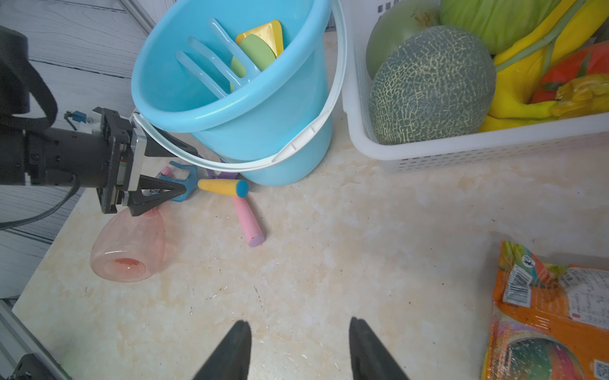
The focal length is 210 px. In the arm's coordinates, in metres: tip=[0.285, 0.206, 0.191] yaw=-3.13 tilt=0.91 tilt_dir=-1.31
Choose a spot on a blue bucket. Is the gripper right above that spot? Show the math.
Blue bucket: pixel (246, 124)
Spot straight below the gripper: (348, 308)
Error right in the picture ≈ -0.058 m
Error up in the picture ≈ 0.139 m
Picture right, in the arm's axes = (cos(yaw), sin(yaw)) = (cos(-3.13), sin(-3.13)) = (-1.000, -0.012)
Picture up, in the arm's axes = (-sin(yaw), cos(yaw)) = (0.012, -1.000)
Move = error right * picture right + error up * picture up = -0.058 * (-1.000, -0.012) + 0.139 * (0.012, -1.000) = (0.060, -0.138) m
Target = tip + move = (0.285, 0.206) + (0.060, -0.138) = (0.345, 0.068) m
Length of the move = sqrt(0.060^2 + (-0.138)^2) = 0.150 m
Lined up (within 0.02 m)? 0.150 >= 0.02, so no
